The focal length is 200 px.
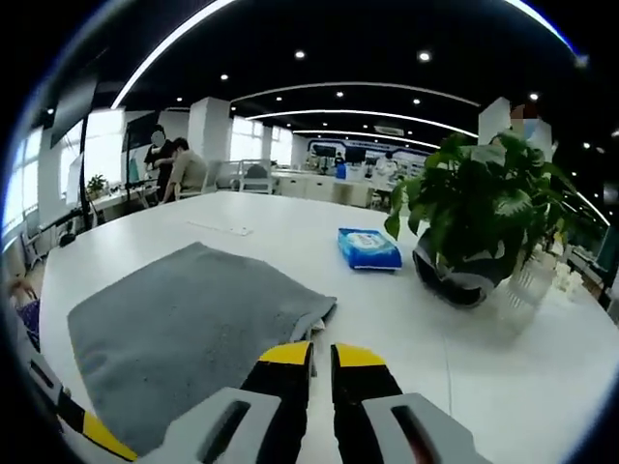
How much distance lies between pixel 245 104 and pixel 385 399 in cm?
563.1

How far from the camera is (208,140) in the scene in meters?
3.212

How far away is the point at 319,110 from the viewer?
425.3cm

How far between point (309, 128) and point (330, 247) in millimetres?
5940

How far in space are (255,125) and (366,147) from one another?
3.294 m

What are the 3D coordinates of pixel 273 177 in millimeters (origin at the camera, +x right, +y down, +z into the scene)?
(-650, -1031, 2784)

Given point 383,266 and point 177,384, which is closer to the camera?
point 177,384

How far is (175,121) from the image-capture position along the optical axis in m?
2.993

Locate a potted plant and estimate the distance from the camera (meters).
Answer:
(474, 213), 0.214 meters

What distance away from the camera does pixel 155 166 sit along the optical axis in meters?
1.720

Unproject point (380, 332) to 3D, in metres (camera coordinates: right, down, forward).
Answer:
(0.078, 0.105, 0.235)

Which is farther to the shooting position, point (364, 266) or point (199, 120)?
point (199, 120)

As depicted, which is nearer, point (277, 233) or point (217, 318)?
point (217, 318)

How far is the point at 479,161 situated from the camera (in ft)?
0.657

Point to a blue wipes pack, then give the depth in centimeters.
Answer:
(367, 248), 40.1 centimeters

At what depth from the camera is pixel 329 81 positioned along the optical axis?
9.580 ft

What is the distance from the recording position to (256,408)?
0.053 metres

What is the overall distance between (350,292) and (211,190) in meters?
2.161

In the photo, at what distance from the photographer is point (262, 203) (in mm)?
931
